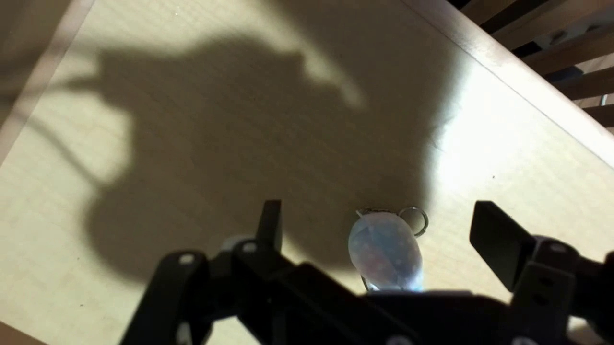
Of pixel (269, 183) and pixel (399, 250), pixel (269, 183) is lower.
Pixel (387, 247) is 4 cm above the table.
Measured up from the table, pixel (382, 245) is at 4 cm.
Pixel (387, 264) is 4 cm above the table.
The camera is 29 cm above the table.
